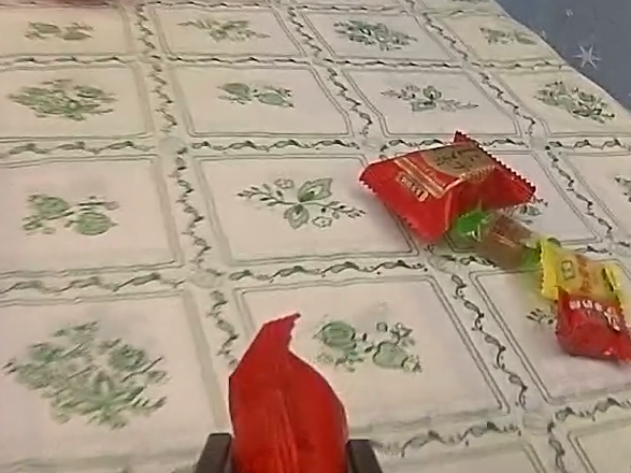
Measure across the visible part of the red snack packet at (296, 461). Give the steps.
Physical span: about 1.9 cm
Edges: (232, 466), (345, 458)
Span in pixels = sqrt((345 - 232)^2 + (466 - 458)^2) = 113 px
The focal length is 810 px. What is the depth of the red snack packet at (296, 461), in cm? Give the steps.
Distance from the camera = focal length * physical span / span in pixels = 810 * 1.9 / 113 = 13.6 cm
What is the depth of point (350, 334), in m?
0.298
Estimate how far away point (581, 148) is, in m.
0.441
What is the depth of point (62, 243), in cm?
31.1
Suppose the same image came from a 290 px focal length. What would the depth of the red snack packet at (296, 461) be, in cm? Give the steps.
Distance from the camera = focal length * physical span / span in pixels = 290 * 1.9 / 113 = 4.9 cm
